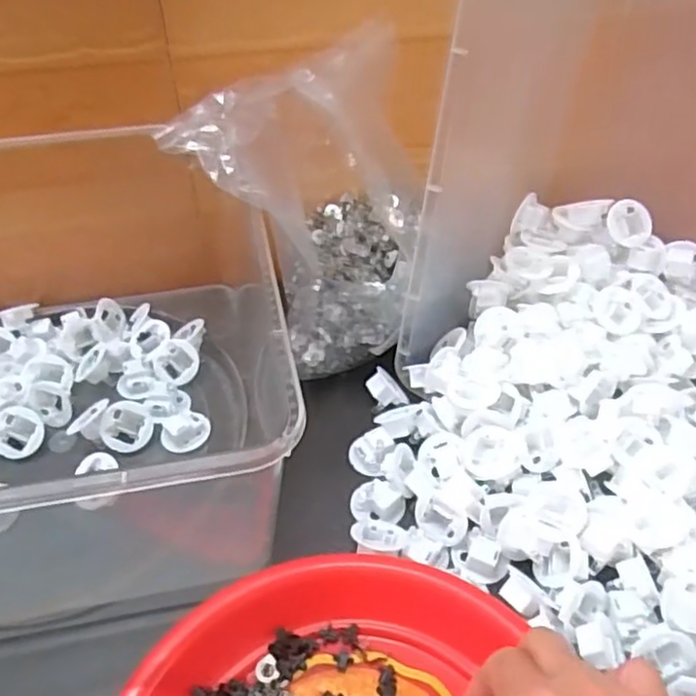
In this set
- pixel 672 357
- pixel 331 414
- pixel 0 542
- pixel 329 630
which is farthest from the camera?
pixel 331 414

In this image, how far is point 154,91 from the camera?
46.1cm

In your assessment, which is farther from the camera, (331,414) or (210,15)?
(331,414)

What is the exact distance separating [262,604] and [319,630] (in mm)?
33

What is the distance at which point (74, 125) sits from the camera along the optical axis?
455 mm

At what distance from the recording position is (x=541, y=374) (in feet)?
1.43

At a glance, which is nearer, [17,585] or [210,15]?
[17,585]

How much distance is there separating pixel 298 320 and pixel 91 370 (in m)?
0.15

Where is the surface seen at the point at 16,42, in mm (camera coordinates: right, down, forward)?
(-203, -187, 412)

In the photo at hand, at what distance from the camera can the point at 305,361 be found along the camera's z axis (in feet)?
1.56

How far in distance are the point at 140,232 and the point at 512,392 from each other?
0.32m

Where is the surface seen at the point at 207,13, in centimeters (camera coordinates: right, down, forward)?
(-9.1, -21.8, 43.9)

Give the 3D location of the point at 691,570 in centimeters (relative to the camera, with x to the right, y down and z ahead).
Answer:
(17.7, 11.5, 35.0)

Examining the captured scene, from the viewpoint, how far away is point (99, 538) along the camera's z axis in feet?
1.34

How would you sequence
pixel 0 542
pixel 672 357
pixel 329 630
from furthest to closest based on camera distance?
pixel 672 357 → pixel 0 542 → pixel 329 630

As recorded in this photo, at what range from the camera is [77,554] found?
403 mm

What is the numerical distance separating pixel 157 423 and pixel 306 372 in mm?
107

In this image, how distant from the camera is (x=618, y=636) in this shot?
1.159 feet

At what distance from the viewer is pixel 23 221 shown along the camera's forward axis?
1.710ft

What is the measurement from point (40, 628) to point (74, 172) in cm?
32.2

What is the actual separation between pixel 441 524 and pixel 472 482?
3.1 cm

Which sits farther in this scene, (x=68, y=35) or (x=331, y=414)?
(x=331, y=414)

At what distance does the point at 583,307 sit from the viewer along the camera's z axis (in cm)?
45.8
